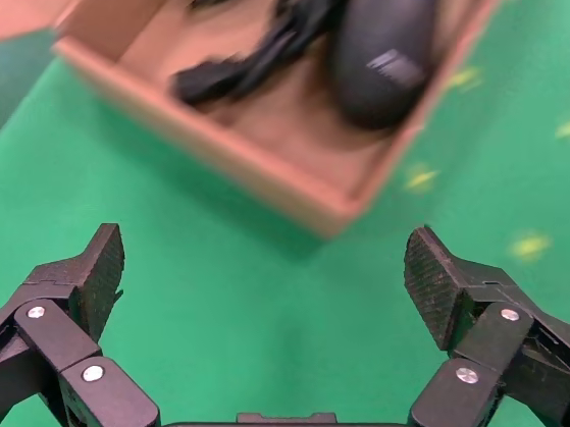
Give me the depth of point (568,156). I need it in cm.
25.5cm

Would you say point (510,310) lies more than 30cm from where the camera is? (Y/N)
N

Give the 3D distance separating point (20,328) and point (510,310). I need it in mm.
113mm

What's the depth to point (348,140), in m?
0.254m

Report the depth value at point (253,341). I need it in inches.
9.1in

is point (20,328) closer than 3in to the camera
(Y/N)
N

